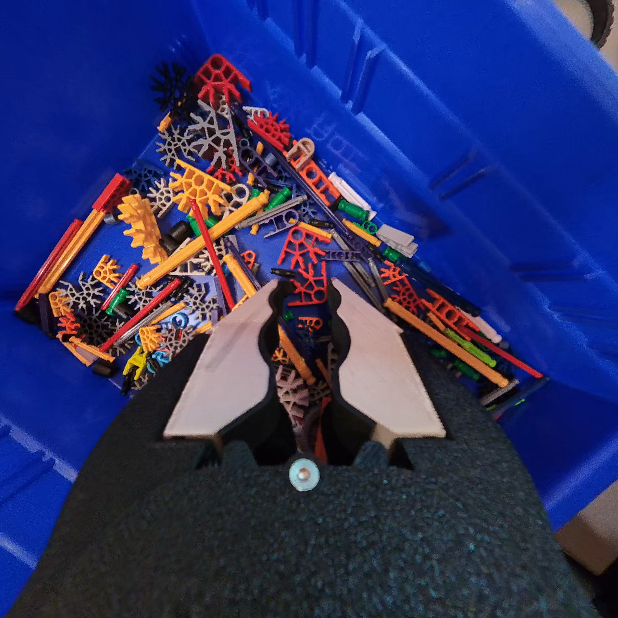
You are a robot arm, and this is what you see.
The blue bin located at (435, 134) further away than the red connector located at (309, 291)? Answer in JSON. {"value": false}
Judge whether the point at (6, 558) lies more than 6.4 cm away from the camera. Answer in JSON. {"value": true}
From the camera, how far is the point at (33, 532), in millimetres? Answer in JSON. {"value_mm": 96}
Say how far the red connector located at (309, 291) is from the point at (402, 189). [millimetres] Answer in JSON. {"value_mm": 71}
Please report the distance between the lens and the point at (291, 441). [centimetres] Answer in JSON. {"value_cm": 15.7}
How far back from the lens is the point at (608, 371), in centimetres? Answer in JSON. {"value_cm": 11.2}
